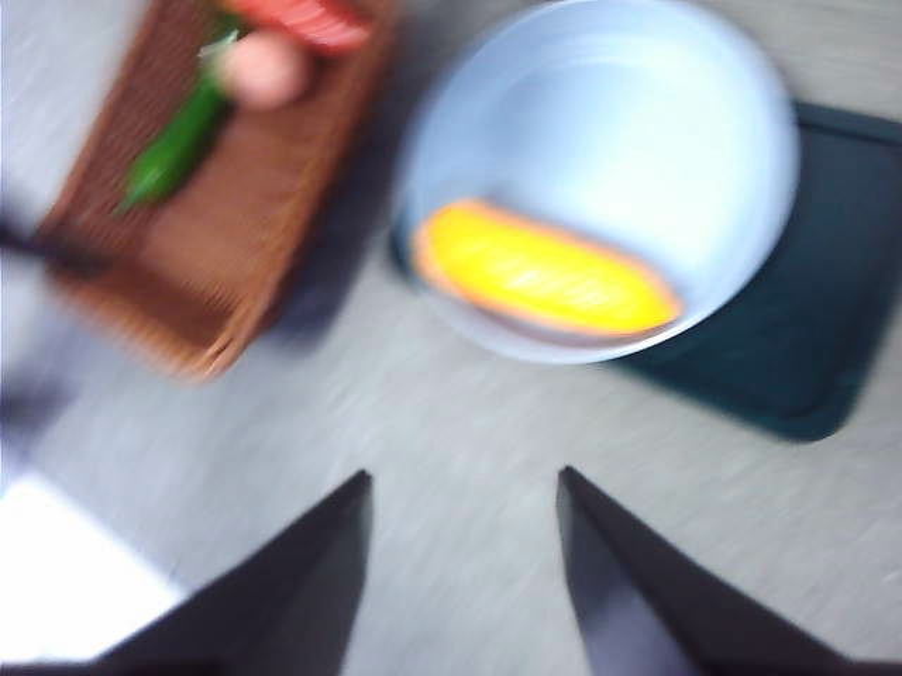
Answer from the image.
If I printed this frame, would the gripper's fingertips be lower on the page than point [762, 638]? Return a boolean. False.
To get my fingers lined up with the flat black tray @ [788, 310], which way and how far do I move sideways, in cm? 15.8 cm right.
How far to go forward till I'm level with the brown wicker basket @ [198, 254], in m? ~0.336 m.
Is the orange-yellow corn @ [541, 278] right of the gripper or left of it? Right.
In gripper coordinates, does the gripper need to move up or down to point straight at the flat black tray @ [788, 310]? Down.
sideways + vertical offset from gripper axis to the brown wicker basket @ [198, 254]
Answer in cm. 18.6 cm left, 3.7 cm down.
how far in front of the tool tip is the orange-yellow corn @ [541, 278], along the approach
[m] ~0.204 m.
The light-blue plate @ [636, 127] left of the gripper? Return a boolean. False
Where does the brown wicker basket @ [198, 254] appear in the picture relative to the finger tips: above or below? Above.
